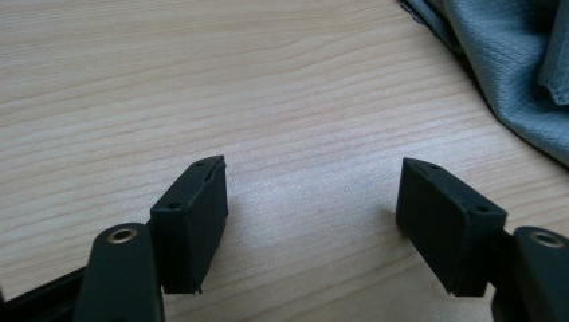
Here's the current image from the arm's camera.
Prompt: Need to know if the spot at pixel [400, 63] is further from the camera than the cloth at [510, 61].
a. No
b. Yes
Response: b

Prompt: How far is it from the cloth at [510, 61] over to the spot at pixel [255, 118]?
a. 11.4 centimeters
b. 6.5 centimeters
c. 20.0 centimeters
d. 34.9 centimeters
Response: a

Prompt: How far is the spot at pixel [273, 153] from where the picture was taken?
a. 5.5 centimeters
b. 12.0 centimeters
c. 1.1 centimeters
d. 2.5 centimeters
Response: b

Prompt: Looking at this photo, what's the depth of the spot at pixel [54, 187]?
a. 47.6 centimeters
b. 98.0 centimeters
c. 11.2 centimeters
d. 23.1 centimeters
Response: c

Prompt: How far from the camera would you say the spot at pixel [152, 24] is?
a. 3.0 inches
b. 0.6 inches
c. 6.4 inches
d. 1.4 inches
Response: c

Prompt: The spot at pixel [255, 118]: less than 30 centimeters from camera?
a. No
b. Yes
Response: b

